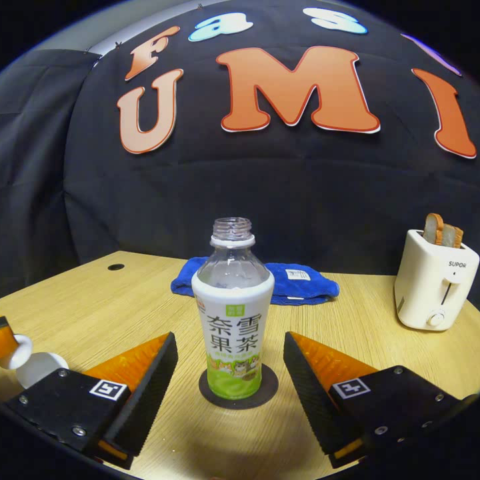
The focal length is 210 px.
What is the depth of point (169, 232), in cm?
63.0
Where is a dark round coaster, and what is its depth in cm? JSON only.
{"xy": [263, 395], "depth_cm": 18.0}
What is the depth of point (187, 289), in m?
0.432
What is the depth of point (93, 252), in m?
0.841
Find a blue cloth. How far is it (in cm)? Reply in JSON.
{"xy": [313, 291], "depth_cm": 36.4}
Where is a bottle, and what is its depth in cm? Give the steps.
Location: (233, 279)
Endpoints: (197, 303), (267, 312)
Size in the image = sqrt((267 - 197)^2 + (312 - 303)^2) = 71 px
True size: about 4.8 cm
Distance = focal length * true size / size in the image = 210 * 4.8 / 71 = 14.2 cm
